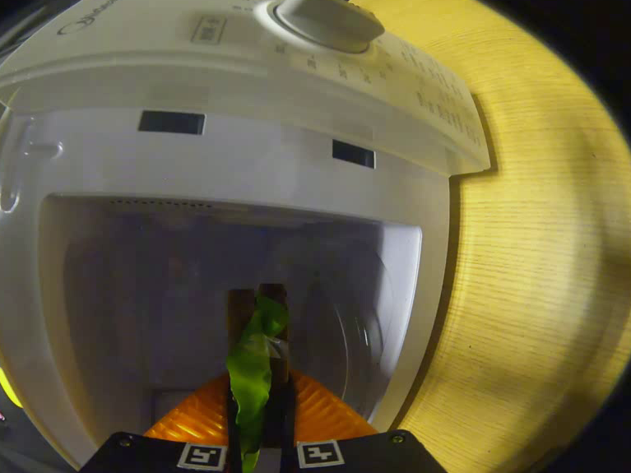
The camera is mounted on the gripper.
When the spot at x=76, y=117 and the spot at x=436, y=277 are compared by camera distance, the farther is the spot at x=436, y=277.
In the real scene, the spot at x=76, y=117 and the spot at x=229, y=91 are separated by 55 millimeters, point to point.
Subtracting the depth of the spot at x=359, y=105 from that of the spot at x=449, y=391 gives 60 millimeters.
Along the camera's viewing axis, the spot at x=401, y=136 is 119 millimeters out.
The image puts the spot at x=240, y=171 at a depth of 95 millimeters.
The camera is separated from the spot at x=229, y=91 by 79 millimeters.
